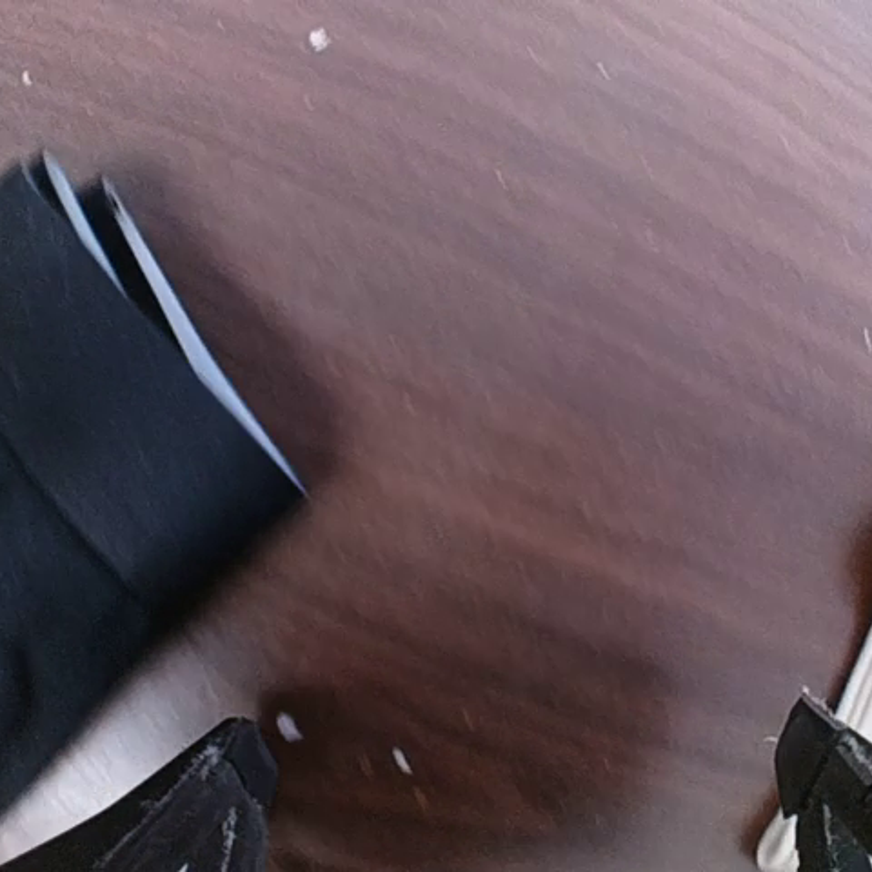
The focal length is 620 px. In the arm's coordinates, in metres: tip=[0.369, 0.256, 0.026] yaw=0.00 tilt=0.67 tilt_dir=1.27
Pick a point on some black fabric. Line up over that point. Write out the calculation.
Black fabric: at (49, 594)
Going straight down, the gripper lands at: (510, 740)
Offset right in the picture ≈ -0.083 m
Offset up in the picture ≈ 0.025 m
Picture right, in the arm's axes = (cos(yaw), sin(yaw)) = (cos(0.00), sin(0.00)) = (1.000, 0.000)
Picture up, in the arm's axes = (-sin(yaw), cos(yaw)) = (0.000, 1.000)
Move = offset right * picture right + offset up * picture up = -0.083 * (1.000, 0.000) + 0.025 * (0.000, 1.000) = (-0.083, 0.025) m
Goal = tip + move = (0.369, 0.256) + (-0.083, 0.025) = (0.286, 0.281) m
Distance to move = sqrt((-0.083)^2 + 0.025^2) = 0.087 m
Already lined up (within 0.02 m)? 0.087 >= 0.02, so no
